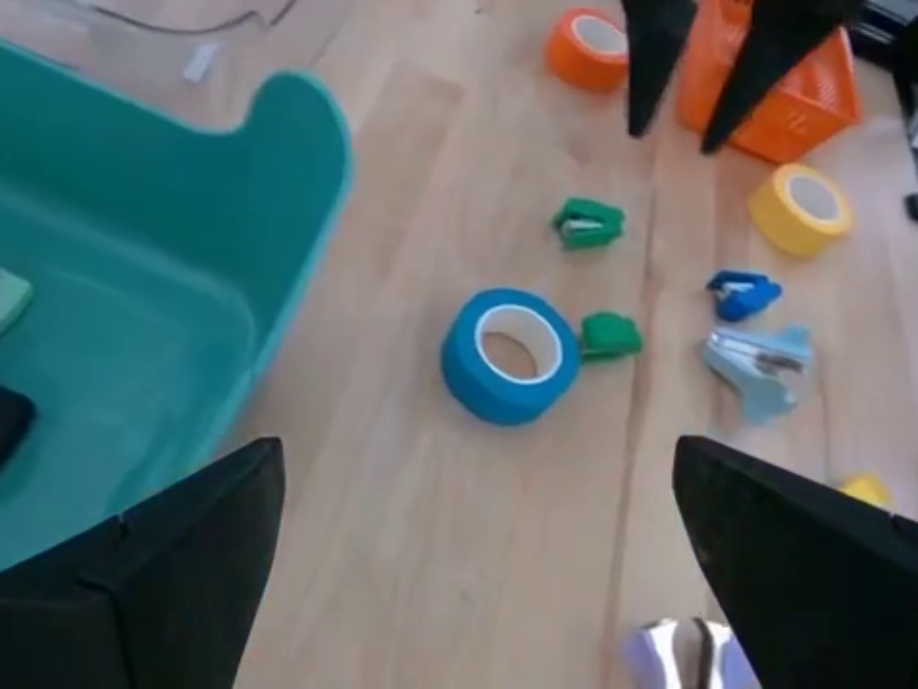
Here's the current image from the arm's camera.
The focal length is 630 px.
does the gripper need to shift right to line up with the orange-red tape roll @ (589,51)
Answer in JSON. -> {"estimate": true}
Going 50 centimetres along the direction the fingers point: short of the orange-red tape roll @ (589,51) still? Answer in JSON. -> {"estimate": false}
